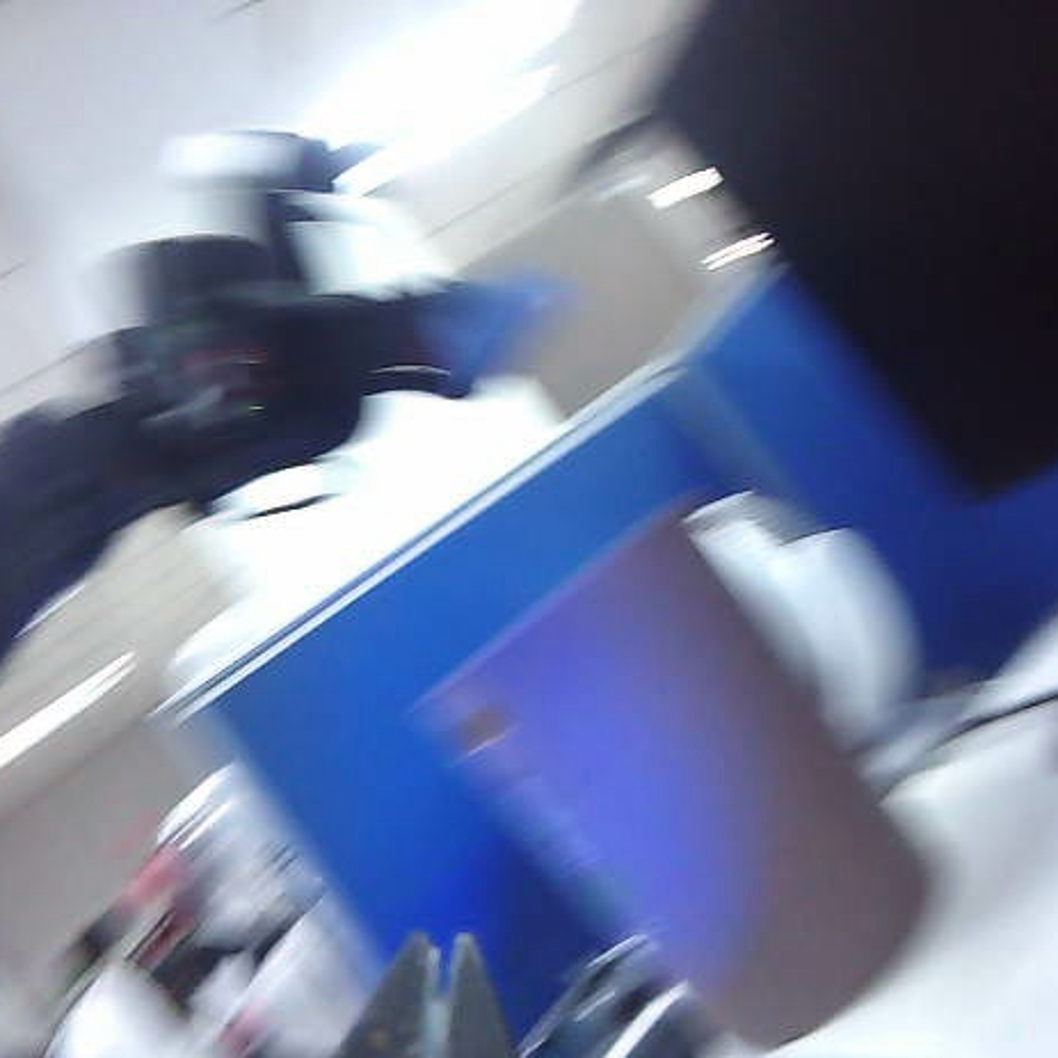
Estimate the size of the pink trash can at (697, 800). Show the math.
Real size ≈ 25.1 cm
Edge pixels: (542, 604), (854, 998)
Size in pixels = √((854 − 542)² + (998 − 604)²) = 503 px
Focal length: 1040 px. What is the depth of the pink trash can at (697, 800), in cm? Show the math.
Distance = focal length × real size / size in pixels = 1040 × 25.1 / 503 = 51.9 cm
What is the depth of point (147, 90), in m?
2.160
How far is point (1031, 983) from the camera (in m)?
0.440
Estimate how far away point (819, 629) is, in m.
0.788
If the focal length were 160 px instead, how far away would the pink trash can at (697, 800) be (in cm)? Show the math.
Distance = focal length × real size / size in pixels = 160 × 25.1 / 503 = 8.0 cm
